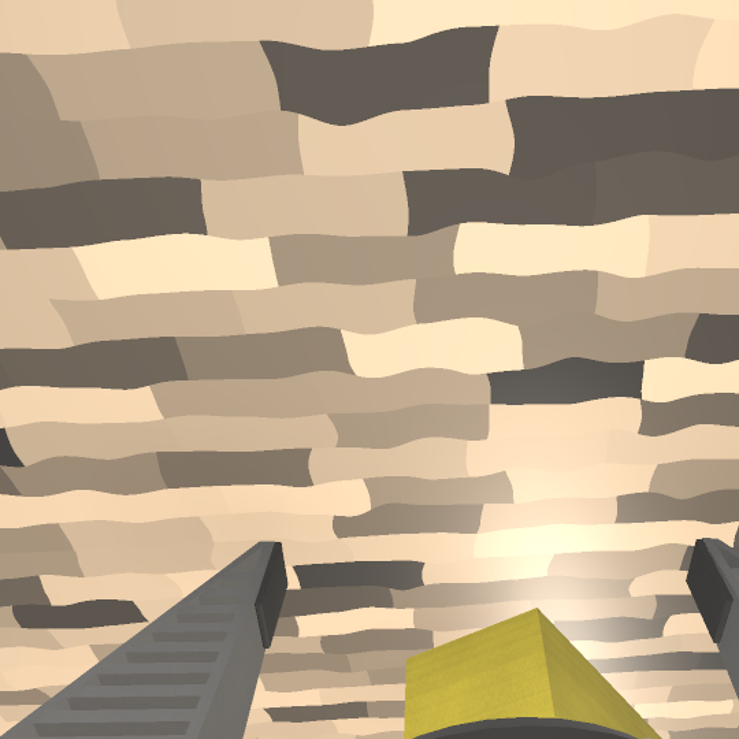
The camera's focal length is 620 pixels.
(1) How far would my fingertips travel in a straight line to get to the surface at (574, 366)? Tell me briefly.
Solution: 1.9in in a straight line.
(2) If I wanted my jaws lined up with the surface at (624, 586), how far would I slide sideways? Tell me briefly.
Solution: Around 1.4in right.
(3) Tell me the sideways offset of the surface at (18, 579) relative to the end effector. Tell me briefly.
Solution: Best guess: 4.4in left.
(4) In camera terms, does the TCP go up or down to point at the surface at (18, 579)? Tell me briefly.
Solution: Down, in its own frame.
(5) In the gripper's own frame, where vertically is the surface at (624, 586) compared with the gripper's line of pointing? Tell me briefly.
Solution: A correction of 1.0in down.
